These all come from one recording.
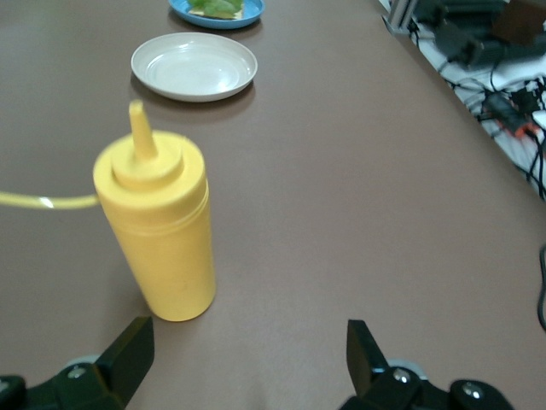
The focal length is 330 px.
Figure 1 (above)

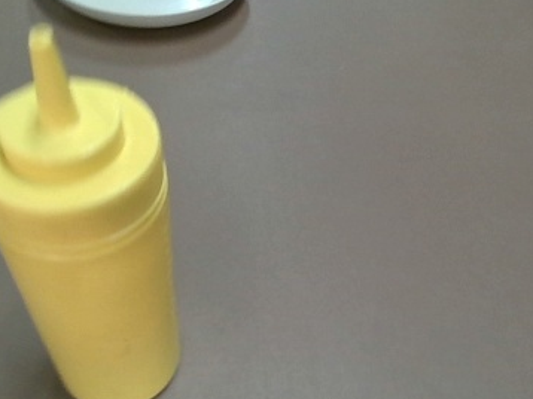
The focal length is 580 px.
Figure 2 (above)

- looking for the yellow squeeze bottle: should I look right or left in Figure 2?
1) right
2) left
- 2
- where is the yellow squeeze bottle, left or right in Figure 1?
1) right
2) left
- 2
